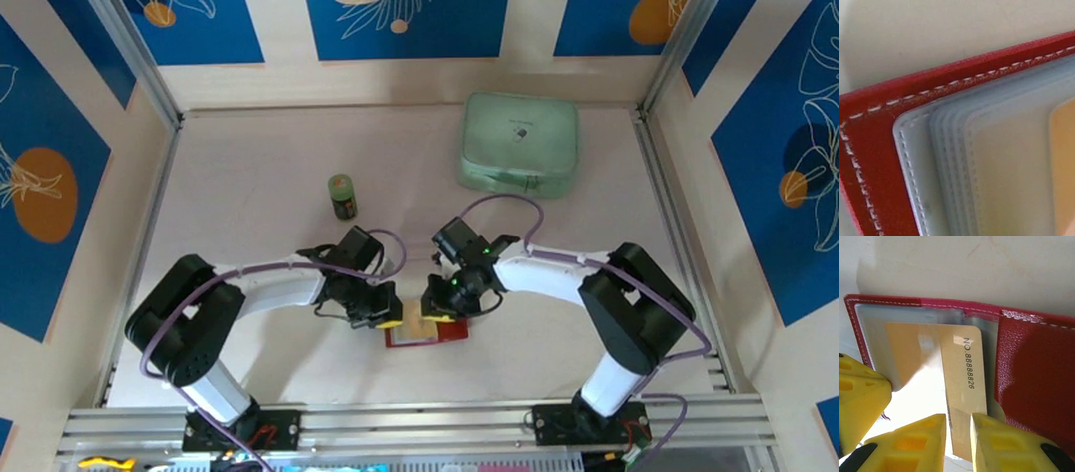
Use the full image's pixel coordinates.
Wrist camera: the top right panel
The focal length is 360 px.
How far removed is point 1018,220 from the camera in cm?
7.5

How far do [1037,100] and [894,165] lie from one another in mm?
29

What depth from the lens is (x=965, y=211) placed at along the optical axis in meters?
0.068

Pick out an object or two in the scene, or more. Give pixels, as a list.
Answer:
- clear sleeves [988, 166]

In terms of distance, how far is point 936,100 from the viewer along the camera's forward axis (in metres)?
0.066

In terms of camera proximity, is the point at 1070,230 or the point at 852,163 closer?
the point at 852,163

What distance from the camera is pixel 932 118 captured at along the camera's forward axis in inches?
2.53

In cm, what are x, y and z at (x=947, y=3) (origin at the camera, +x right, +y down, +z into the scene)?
(-0.1, -1.9, 6.3)

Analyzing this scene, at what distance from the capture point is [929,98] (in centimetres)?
6.6

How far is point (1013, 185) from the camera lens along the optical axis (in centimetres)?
7.1

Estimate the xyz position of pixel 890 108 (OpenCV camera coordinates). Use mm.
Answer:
(-11, -1, 63)

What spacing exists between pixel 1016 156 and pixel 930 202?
19 millimetres

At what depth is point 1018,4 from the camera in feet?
0.228

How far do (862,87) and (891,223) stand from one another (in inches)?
1.05

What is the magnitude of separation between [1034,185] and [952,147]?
0.075 feet

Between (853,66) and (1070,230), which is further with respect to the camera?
(1070,230)

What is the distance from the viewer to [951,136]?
6.2 cm
